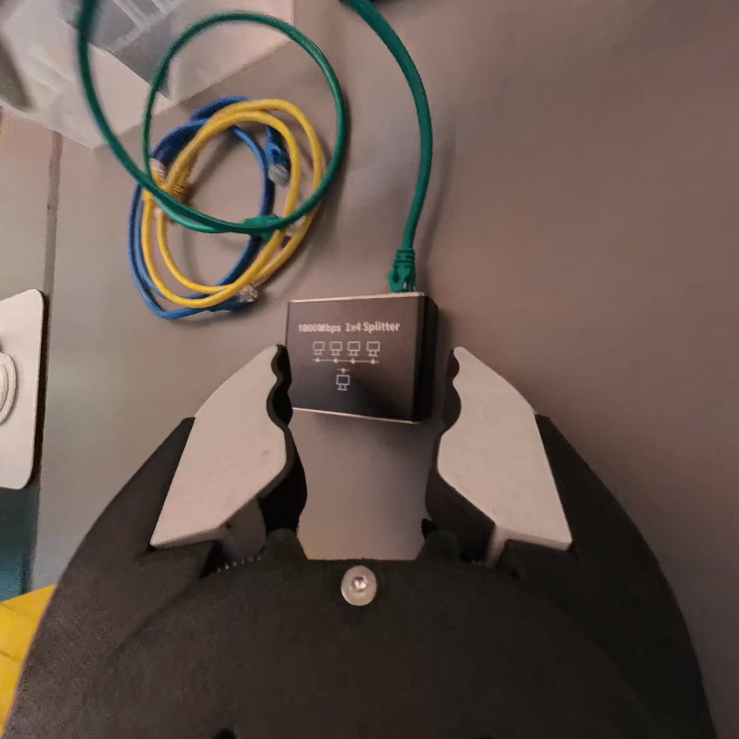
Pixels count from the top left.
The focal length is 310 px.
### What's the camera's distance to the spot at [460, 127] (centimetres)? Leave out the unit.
17.5

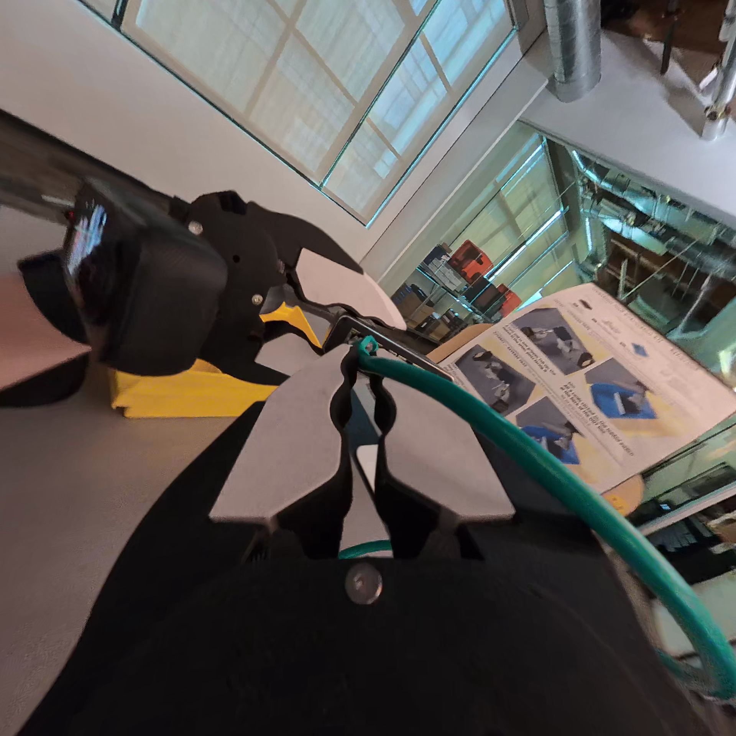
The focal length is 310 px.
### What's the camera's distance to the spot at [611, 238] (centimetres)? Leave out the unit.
459.1

